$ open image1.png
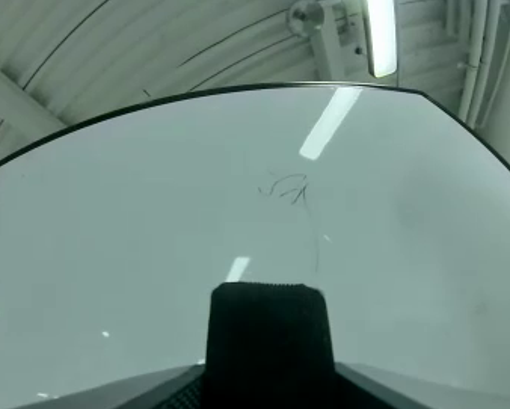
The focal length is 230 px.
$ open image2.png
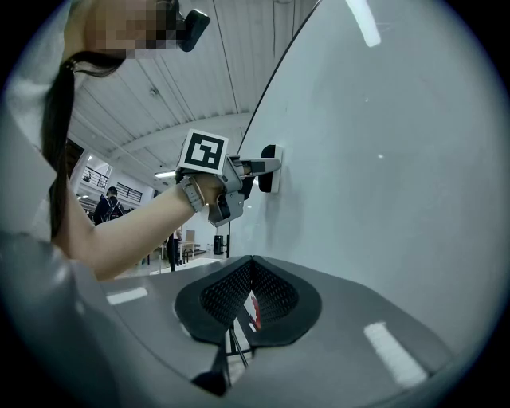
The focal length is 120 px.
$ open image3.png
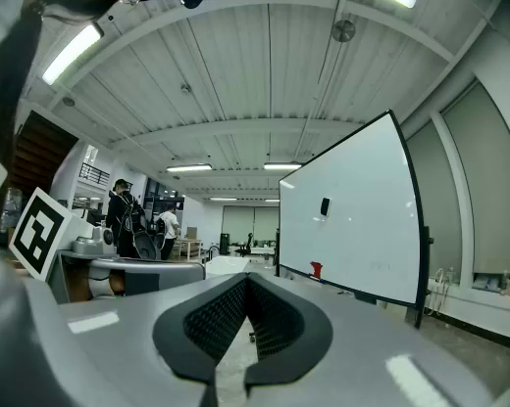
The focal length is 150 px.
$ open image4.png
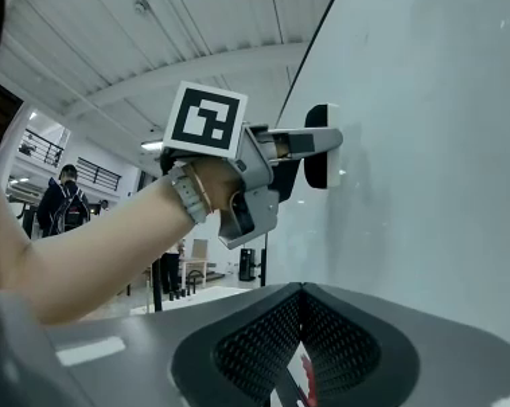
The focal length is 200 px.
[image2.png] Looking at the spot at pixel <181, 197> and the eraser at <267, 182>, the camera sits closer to the spot at pixel <181, 197>.
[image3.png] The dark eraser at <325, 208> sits 77 cm from the camera.
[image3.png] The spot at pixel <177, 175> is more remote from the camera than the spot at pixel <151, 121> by 147 cm.
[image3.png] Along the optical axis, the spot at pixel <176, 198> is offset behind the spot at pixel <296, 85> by 253 cm.
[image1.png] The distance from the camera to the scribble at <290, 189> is 17 cm.
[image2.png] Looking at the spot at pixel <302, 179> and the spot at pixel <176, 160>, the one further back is the spot at pixel <176, 160>.
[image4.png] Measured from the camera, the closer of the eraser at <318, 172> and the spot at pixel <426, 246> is the spot at pixel <426, 246>.
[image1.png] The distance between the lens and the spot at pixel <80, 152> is 23 cm.
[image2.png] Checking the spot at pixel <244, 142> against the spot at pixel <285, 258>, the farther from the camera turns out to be the spot at pixel <244, 142>.
